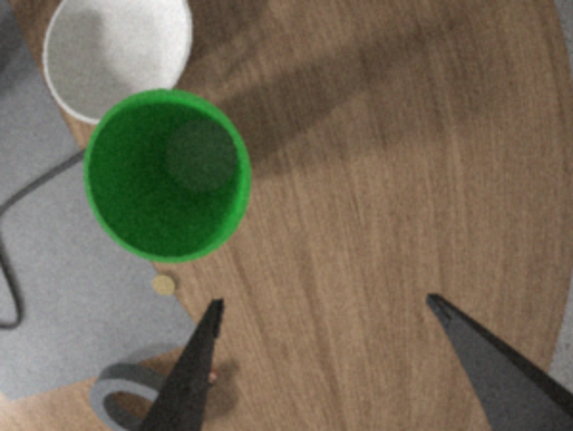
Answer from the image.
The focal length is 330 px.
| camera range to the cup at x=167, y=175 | 0.211 m |
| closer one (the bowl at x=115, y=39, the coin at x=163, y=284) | the bowl |
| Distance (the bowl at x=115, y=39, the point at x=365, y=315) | 0.283 m |
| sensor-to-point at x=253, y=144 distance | 0.217 m |
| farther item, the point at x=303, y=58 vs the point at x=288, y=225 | the point at x=288, y=225 |
